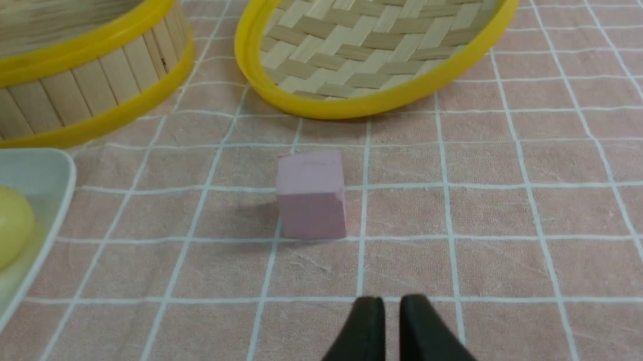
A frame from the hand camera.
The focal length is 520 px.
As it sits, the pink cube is 4 centimeters tall.
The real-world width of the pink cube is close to 3 centimeters.
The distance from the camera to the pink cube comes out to 26 centimeters.
